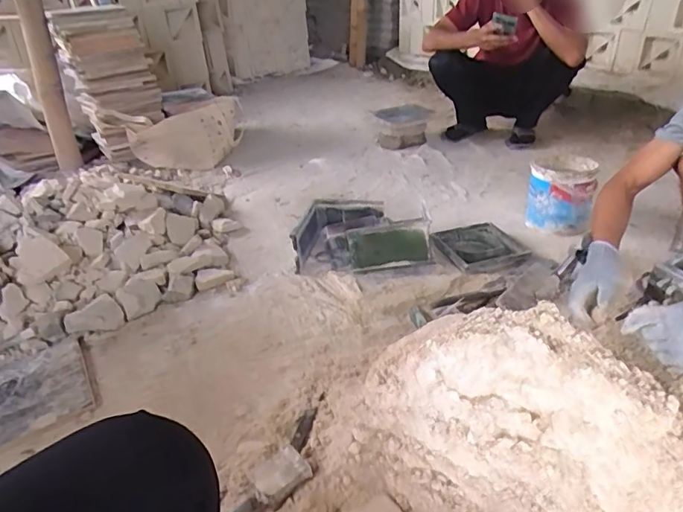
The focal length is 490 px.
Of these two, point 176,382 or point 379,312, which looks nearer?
point 176,382

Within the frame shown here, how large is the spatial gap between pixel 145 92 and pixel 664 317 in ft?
5.963

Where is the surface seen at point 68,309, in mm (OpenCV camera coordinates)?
(-637, 124, 1156)

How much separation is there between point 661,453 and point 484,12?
5.763ft

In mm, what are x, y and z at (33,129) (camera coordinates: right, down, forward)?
(-1137, -470, 1829)

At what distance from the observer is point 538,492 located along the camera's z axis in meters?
0.672

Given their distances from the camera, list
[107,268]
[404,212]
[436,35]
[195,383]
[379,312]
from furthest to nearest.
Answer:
[436,35] > [404,212] > [107,268] > [379,312] > [195,383]

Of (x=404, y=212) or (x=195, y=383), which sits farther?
(x=404, y=212)

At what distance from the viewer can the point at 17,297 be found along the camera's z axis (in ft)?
3.749

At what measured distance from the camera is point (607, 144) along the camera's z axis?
2110mm

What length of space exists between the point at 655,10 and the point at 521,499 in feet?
8.084

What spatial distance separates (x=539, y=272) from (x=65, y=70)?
5.709 feet

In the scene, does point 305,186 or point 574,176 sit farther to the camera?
point 305,186

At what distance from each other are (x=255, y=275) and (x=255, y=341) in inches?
11.15

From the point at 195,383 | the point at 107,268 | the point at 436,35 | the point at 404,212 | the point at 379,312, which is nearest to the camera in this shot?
the point at 195,383

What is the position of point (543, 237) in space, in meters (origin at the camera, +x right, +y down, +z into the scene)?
(0.572, -0.052, 1.401)

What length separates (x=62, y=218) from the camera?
4.505ft

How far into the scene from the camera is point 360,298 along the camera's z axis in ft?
3.815

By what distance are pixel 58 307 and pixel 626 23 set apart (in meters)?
2.625

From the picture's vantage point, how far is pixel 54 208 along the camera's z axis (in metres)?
1.373

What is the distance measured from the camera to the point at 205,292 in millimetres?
1240

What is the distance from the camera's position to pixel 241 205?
1.635 m

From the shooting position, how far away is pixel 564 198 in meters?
1.341
